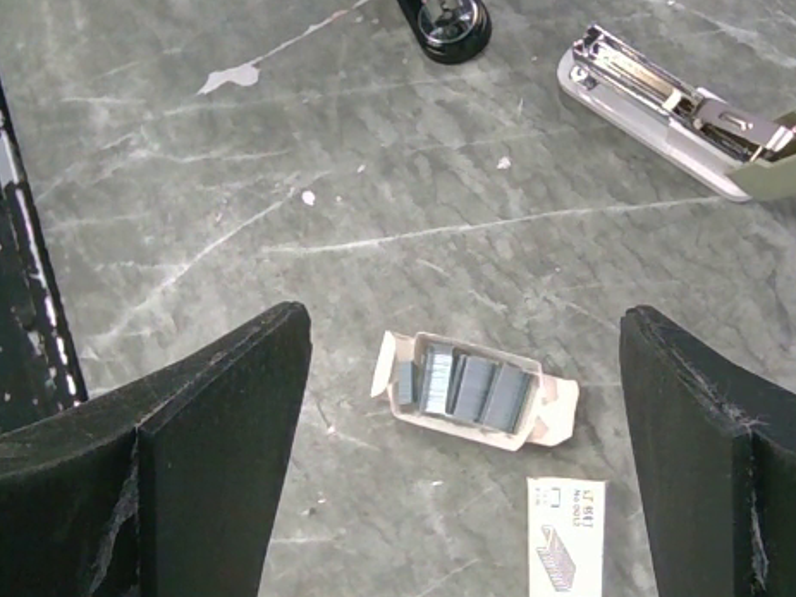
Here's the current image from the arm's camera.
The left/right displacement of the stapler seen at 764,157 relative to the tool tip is 107 millimetres to the right.
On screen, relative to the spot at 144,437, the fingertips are higher.
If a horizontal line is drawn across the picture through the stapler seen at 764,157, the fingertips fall below it.
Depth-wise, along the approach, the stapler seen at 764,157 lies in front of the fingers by 118 millimetres.
